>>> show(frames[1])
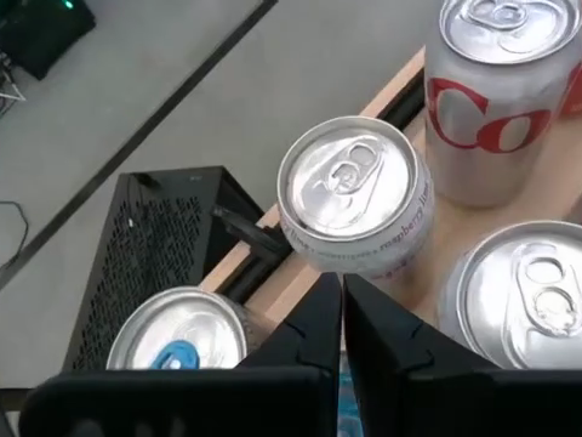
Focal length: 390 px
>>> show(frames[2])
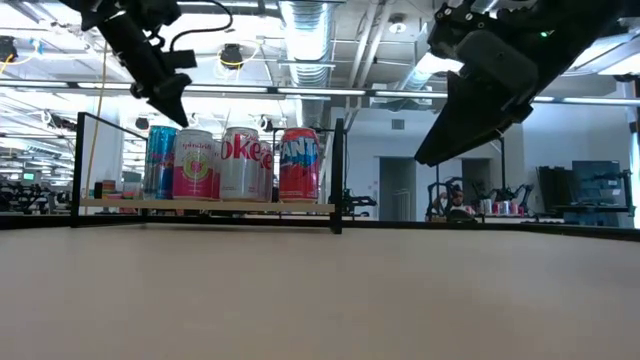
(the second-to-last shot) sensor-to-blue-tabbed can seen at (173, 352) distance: 5 in
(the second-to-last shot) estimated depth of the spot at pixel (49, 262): 61 in
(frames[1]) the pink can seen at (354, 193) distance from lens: 6 in
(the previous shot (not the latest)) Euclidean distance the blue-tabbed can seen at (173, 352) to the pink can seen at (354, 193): 3 in
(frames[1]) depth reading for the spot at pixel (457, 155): 8 in
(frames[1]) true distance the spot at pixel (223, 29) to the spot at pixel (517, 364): 79 in
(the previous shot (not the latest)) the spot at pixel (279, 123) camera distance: 59 in
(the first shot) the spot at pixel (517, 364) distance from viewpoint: 4 in
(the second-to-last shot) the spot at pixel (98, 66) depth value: 81 in
